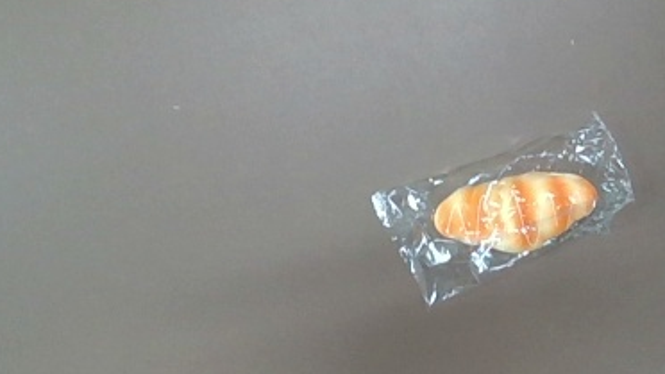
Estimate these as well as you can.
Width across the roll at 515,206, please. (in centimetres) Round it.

Looks like 6 cm.

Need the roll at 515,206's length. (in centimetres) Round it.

13 cm or so.

